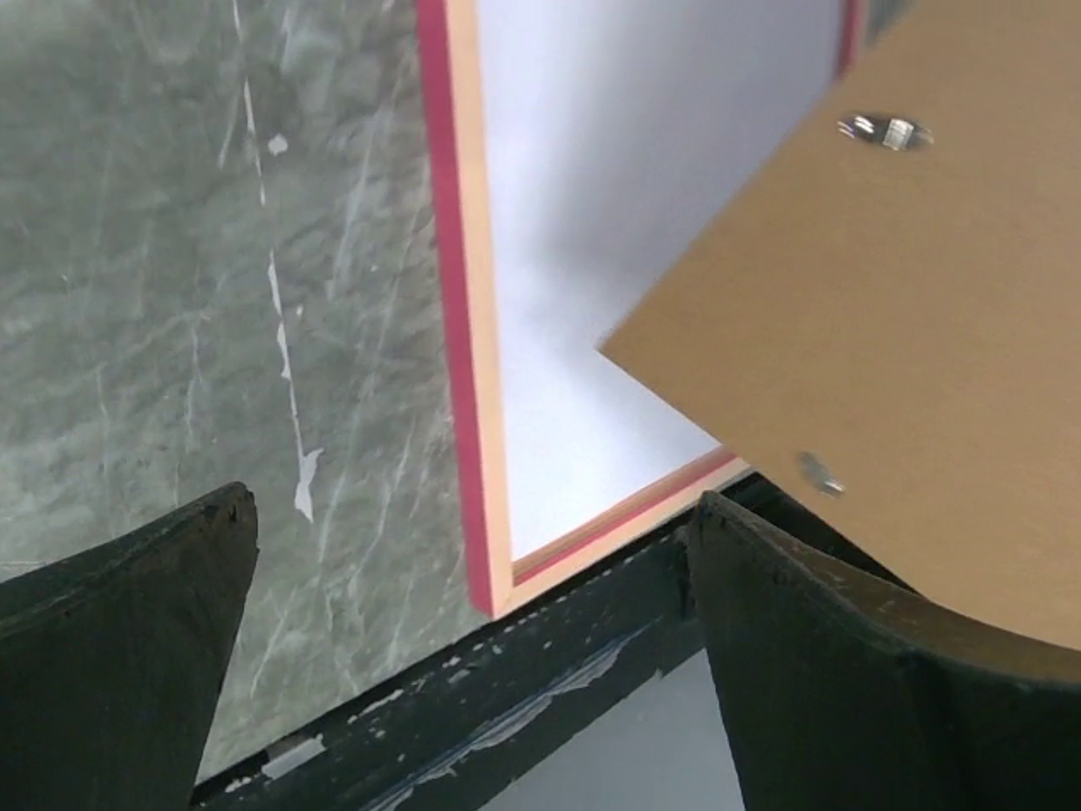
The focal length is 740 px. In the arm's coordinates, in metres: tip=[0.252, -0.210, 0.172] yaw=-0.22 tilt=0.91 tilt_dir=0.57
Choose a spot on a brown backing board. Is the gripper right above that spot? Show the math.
Brown backing board: at (938, 315)
Spot straight below the gripper: (185, 365)
Gap right in the image ≈ 0.177 m
Gap up in the image ≈ 0.023 m
Image right, in the arm's axes = (cos(yaw), sin(yaw)) = (cos(-0.22), sin(-0.22)) = (0.976, -0.218)
Image up, in the arm's axes = (-sin(yaw), cos(yaw)) = (0.218, 0.976)
Move = gap right * image right + gap up * image up = 0.177 * (0.976, -0.218) + 0.023 * (0.218, 0.976) = (0.178, -0.016) m
New position = tip + move = (0.252, -0.210) + (0.178, -0.016) = (0.430, -0.226) m
Distance to move = sqrt(0.178^2 + (-0.016)^2) = 0.179 m
Lined up (within 0.02 m)? 0.179 >= 0.02, so no
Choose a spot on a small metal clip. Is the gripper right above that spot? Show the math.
Small metal clip: at (878, 128)
Spot straight below the gripper: (185, 365)
Gap right in the image ≈ 0.166 m
Gap up in the image ≈ 0.080 m
Image right, in the arm's axes = (cos(yaw), sin(yaw)) = (cos(-0.22), sin(-0.22)) = (0.976, -0.218)
Image up, in the arm's axes = (-sin(yaw), cos(yaw)) = (0.218, 0.976)
Move = gap right * image right + gap up * image up = 0.166 * (0.976, -0.218) + 0.080 * (0.218, 0.976) = (0.179, 0.042) m
New position = tip + move = (0.252, -0.210) + (0.179, 0.042) = (0.431, -0.168) m
Distance to move = sqrt(0.179^2 + 0.042^2) = 0.184 m
Lined up (within 0.02 m)? 0.184 >= 0.02, so no
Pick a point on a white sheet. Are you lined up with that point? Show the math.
White sheet: at (646, 93)
Spot straight below the gripper: (185, 365)
Gap right in the image ≈ 0.240 m
Gap up in the image ≈ 0.110 m
Image right, in the arm's axes = (cos(yaw), sin(yaw)) = (cos(-0.22), sin(-0.22)) = (0.976, -0.218)
Image up, in the arm's axes = (-sin(yaw), cos(yaw)) = (0.218, 0.976)
Move = gap right * image right + gap up * image up = 0.240 * (0.976, -0.218) + 0.110 * (0.218, 0.976) = (0.258, 0.055) m
New position = tip + move = (0.252, -0.210) + (0.258, 0.055) = (0.510, -0.155) m
Distance to move = sqrt(0.258^2 + 0.055^2) = 0.264 m
Lined up (within 0.02 m)? 0.264 >= 0.02, so no
